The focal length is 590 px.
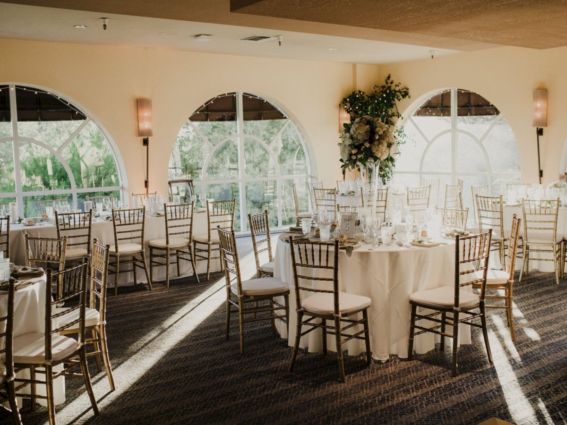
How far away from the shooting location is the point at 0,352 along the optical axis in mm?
3480

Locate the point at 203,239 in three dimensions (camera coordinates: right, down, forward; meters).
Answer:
(-1.09, 0.36, 8.03)

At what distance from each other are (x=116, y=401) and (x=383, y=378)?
197 cm

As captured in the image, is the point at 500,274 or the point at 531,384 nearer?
the point at 531,384

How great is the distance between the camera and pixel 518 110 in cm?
991

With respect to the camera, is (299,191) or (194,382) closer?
(194,382)

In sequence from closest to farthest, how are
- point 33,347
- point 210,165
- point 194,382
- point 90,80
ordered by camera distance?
point 33,347, point 194,382, point 90,80, point 210,165

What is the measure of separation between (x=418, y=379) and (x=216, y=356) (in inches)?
67.2

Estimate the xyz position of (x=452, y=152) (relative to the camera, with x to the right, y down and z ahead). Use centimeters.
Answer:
(321, -113, 1123)

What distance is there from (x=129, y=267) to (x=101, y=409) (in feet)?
12.2

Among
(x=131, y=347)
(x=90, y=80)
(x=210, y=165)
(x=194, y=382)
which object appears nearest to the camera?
(x=194, y=382)

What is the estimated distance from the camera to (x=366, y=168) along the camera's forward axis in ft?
32.9

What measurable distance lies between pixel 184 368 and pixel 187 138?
627 cm

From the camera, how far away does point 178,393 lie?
4352 millimetres

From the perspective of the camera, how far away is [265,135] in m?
11.4

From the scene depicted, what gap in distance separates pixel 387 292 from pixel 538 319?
200 cm

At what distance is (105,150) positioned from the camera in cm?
966

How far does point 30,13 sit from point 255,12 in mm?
4052

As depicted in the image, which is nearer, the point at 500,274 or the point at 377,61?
the point at 500,274

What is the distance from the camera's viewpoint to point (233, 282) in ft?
25.3

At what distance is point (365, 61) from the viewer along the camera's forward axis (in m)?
11.6

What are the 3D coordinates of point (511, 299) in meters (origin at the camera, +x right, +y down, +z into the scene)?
(1.97, 0.75, 5.13)

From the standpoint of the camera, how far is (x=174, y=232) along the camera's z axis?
26.0ft
